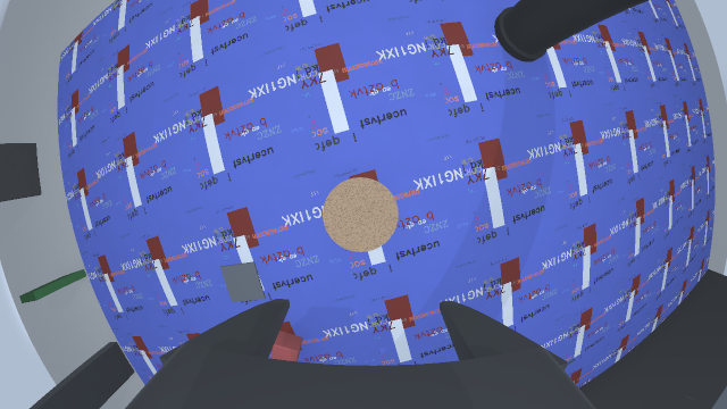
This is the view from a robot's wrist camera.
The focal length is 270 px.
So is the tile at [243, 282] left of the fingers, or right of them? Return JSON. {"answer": "left"}
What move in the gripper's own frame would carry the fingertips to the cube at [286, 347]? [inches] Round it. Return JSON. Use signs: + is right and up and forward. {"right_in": -4, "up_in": -7, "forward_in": 7}
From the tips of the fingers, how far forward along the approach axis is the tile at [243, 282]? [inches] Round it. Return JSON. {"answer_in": 9}
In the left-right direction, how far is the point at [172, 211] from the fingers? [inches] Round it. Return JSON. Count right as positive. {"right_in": -12}
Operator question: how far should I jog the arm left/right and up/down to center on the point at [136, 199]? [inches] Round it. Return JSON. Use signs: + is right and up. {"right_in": -15, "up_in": 1}
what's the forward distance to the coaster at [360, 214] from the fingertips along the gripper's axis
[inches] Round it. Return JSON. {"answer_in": 9}
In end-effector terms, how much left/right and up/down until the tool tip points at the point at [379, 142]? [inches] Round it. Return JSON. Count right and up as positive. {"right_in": 1, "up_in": 3}
